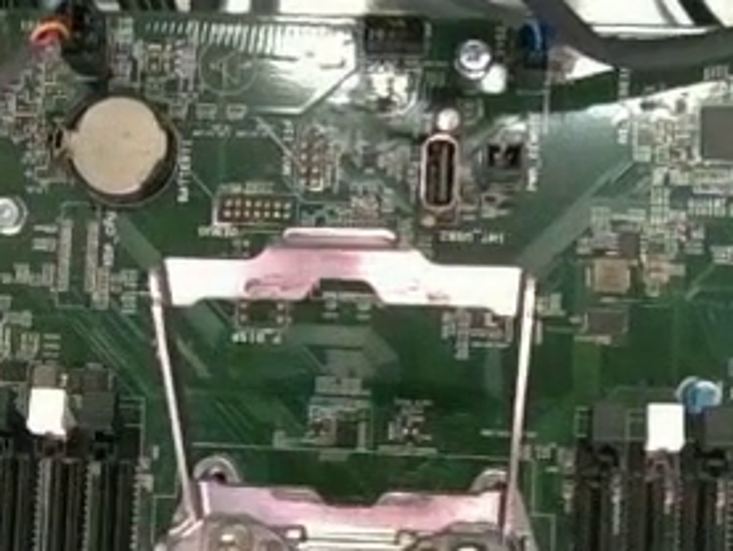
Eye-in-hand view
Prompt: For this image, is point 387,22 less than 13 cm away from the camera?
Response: no

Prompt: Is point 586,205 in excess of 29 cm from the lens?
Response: no

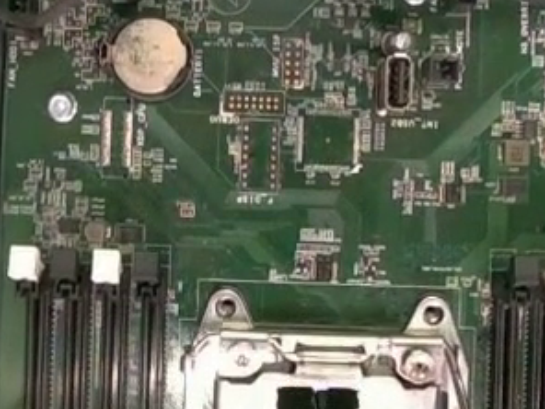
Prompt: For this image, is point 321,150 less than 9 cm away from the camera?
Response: no

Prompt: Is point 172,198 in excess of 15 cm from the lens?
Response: yes

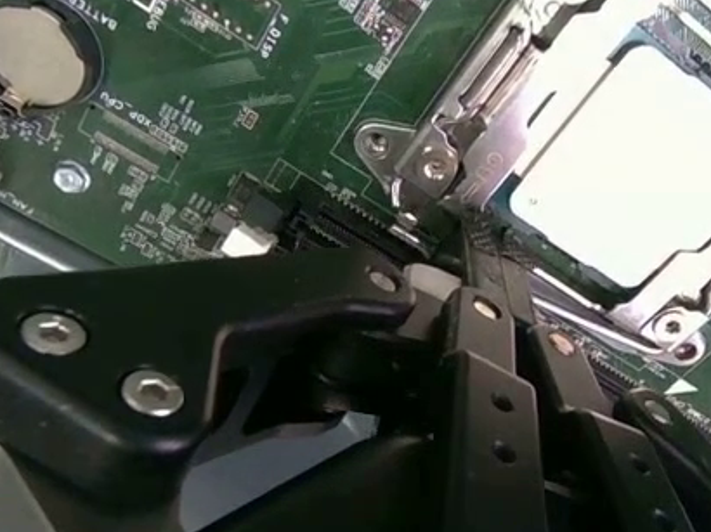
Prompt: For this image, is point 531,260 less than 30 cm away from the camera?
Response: yes

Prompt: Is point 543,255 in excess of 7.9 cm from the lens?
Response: yes

